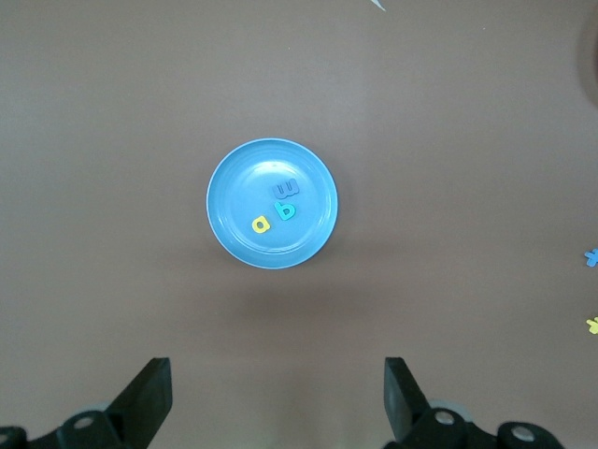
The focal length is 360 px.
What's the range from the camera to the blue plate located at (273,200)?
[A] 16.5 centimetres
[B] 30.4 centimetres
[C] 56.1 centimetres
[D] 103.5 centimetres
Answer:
C
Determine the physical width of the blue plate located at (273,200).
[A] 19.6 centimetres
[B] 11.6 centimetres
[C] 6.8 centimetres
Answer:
A
